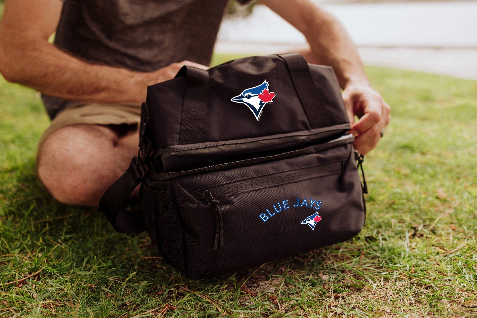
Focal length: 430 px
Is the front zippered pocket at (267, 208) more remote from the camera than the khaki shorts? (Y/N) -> N
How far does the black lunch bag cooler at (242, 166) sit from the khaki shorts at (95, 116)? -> 33.4 centimetres
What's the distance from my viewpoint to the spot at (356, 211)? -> 65.4 centimetres
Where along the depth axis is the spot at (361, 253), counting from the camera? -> 67.6 centimetres
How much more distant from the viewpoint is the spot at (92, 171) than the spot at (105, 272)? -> 11.1 centimetres
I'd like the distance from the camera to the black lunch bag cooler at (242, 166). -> 60.9 centimetres
